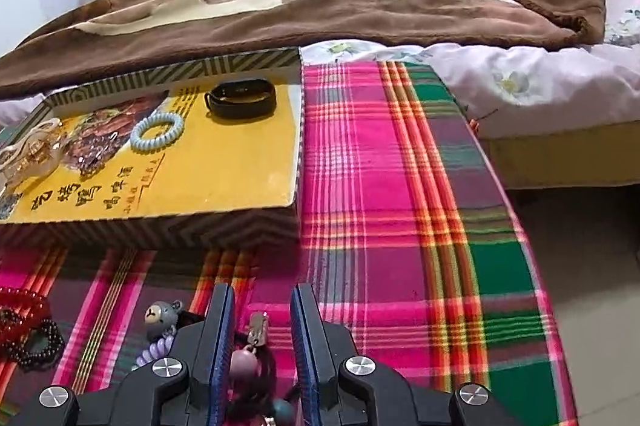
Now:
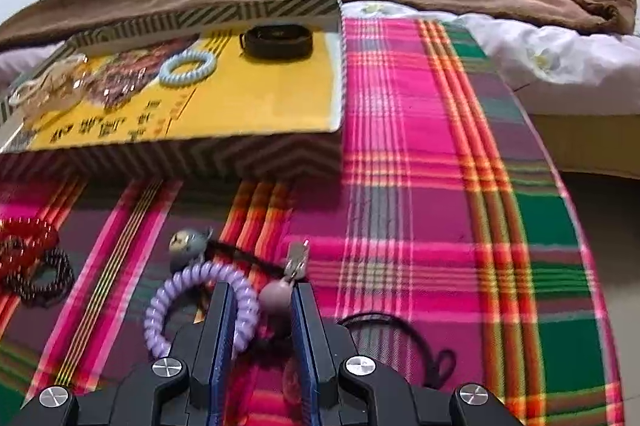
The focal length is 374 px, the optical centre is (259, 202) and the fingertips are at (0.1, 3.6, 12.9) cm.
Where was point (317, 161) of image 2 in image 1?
[276, 232]
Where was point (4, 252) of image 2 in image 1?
out of view
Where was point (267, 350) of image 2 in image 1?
[234, 410]
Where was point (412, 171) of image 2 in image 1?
[368, 232]
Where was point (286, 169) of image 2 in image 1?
[247, 239]
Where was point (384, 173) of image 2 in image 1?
[342, 235]
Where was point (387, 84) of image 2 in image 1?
[347, 138]
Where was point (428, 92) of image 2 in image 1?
[387, 144]
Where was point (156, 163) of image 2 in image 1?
[129, 237]
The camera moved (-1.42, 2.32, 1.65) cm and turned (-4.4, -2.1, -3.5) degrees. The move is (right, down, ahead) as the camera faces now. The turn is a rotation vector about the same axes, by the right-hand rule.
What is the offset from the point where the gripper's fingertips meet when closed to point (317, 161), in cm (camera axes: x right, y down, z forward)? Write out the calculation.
In image 1: (276, 232)
Lens distortion: small
Without the rotation = (276, 232) rotated by (4.4, 2.1, 3.5) degrees = (289, 205)
Parallax in y = 205 - 161 = 44 px
Pixels from centre = 205 - 202 = 3 px
Depth = (focal length × move down - pixels from centre × move ahead) / parallax = (374 × 2.32 - 3 × 1.65) / 44 = (867.68 - 4.95) / 44 = 862.73 / 44 = 19.6 cm
Right of the camera = (x - centre x) × depth / focal length = (317 - 259) × 19.6 / 374 = 3.0 cm
Down from the camera = (y - centre y) × depth / focal length = (161 - 202) × 19.6 / 374 = -2.1 cm
From the fingertips = (right, down, depth) - fingertips = (3.0, -2.1, 19.6) - (0.1, 3.6, 12.9) = (2.9, -5.7, 6.7) cm
Between the fingers? no
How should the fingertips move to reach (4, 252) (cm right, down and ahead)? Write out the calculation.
In image 1: out of view, so can't triangulate
Estimated depth ≈ 19.6 cm
Right of the camera ≈ -16.3 cm
Down from the camera ≈ 3.2 cm
From the fingertips = (right, down, depth) - fingertips = (-16.3, 3.2, 19.6) - (0.1, 3.6, 12.9) = (-16.4, -0.4, 6.7) cm
Between the fingers? no
